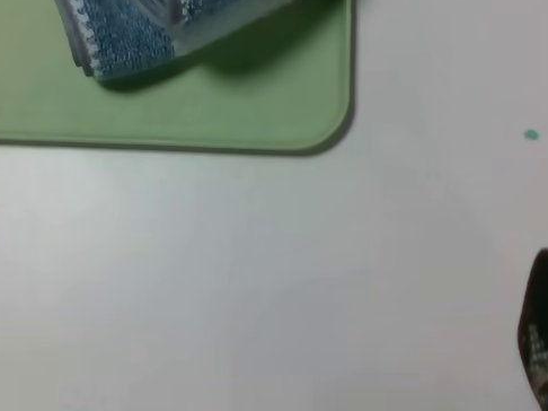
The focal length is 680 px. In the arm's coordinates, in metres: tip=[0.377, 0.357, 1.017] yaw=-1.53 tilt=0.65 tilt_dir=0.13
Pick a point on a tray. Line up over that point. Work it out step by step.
Tray: at (12, 95)
Going straight down, the gripper lands at: (246, 315)
Error right in the picture ≈ -0.145 m
Error up in the picture ≈ 0.136 m
Picture right, in the arm's axes = (cos(yaw), sin(yaw)) = (cos(-1.53), sin(-1.53)) = (0.041, -0.999)
Picture up, in the arm's axes = (-sin(yaw), cos(yaw)) = (0.999, 0.041)
Move = error right × picture right + error up × picture up = -0.145 × (0.041, -0.999) + 0.136 × (0.999, 0.041) = (0.130, 0.150) m
Goal = tip + move = (0.377, 0.357) + (0.130, 0.150) = (0.507, 0.507) m
Distance to move = √(0.130² + 0.150²) = 0.198 m
Lined up already (within 0.02 m)? 0.198 ≥ 0.02, so no
